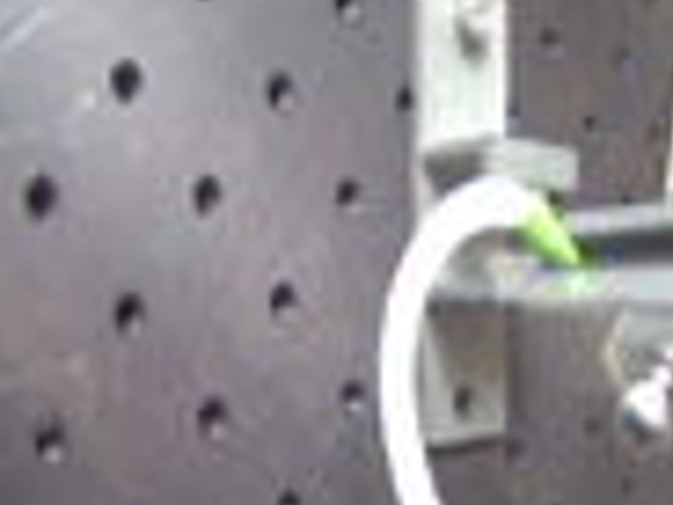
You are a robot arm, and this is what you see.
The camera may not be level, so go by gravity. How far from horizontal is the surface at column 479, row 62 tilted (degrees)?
2°.
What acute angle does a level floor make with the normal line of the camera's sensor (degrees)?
58°.
